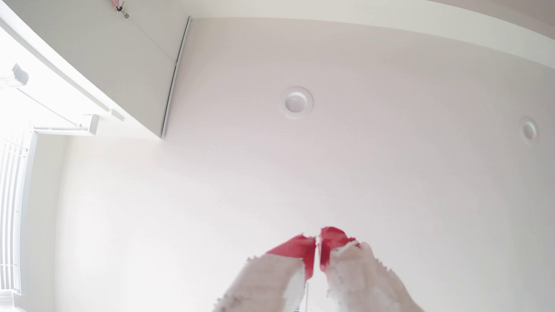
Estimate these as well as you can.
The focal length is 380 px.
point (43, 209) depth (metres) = 1.71
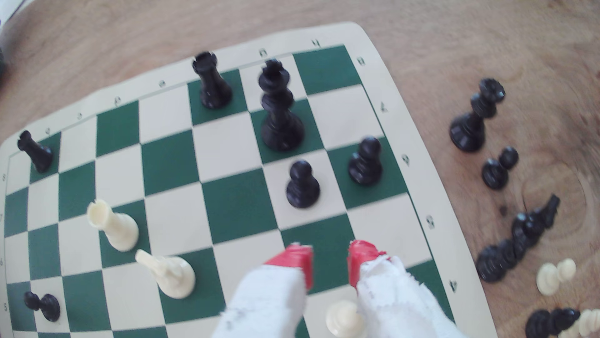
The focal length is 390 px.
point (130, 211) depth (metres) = 0.21
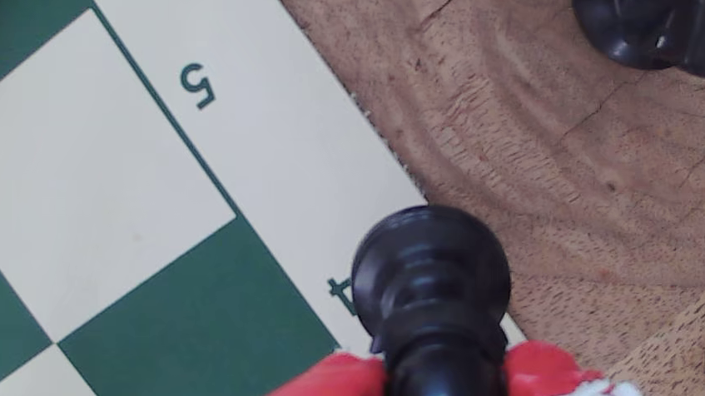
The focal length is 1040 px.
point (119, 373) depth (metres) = 0.15
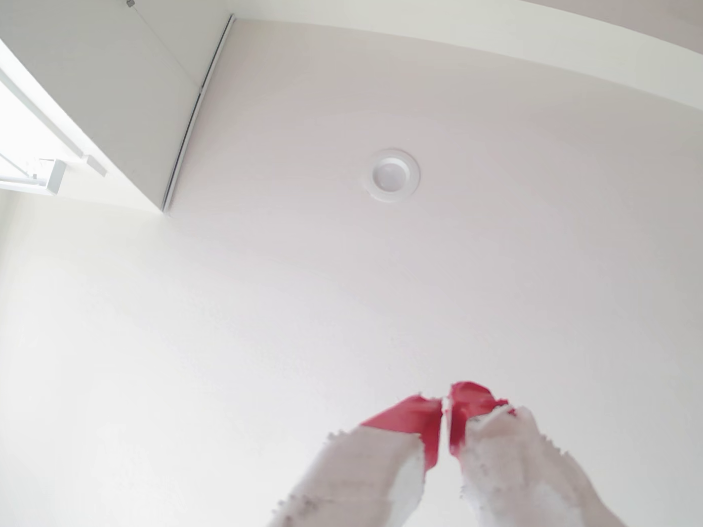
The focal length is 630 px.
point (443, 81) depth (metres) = 1.69
